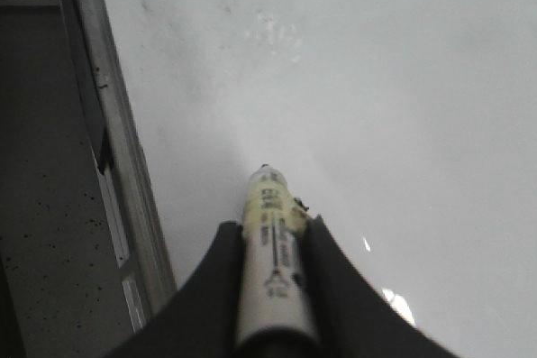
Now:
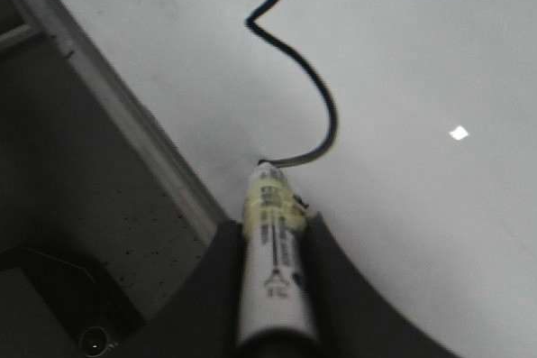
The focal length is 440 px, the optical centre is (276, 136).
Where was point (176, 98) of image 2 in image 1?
[168, 153]
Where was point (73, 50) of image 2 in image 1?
[107, 85]
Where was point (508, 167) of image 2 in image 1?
hidden
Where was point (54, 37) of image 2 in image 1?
[98, 69]
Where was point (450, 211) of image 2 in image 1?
hidden
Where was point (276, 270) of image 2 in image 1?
moved
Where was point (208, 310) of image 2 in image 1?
on the gripper
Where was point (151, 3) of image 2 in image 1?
[182, 83]
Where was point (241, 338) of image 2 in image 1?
on the gripper
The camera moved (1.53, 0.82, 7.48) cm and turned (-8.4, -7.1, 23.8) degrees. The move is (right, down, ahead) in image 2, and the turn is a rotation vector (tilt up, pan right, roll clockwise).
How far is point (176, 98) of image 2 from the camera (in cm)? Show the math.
In image 1: (168, 153)
Lens distortion: small
Corrected for the turn = (168, 153) rotated by (8.4, 7.1, -23.8) degrees = (226, 121)
Shift in x = 226 - 176 = 50 px
Pixels from centre = 226 - 276 = -50 px
Depth = (focal length * move right - pixels from centre * move ahead) / shift = (440 * 1.53 - (-50) * 7.48) / 50 = (673.2 - (-374)) / 50 = 1047.2 / 50 = 20.9 cm
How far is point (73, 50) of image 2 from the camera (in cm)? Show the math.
In image 1: (107, 85)
Lens distortion: small
Corrected for the turn = (107, 85) rotated by (8.4, 7.1, -23.8) degrees = (145, 84)
Shift in x = 145 - 73 = 72 px
Pixels from centre = 145 - 276 = -131 px
Depth = (focal length * move right - pixels from centre * move ahead) / shift = (440 * 1.53 - (-131) * 7.48) / 72 = (673.2 - (-979.88)) / 72 = 1653.08 / 72 = 23.0 cm
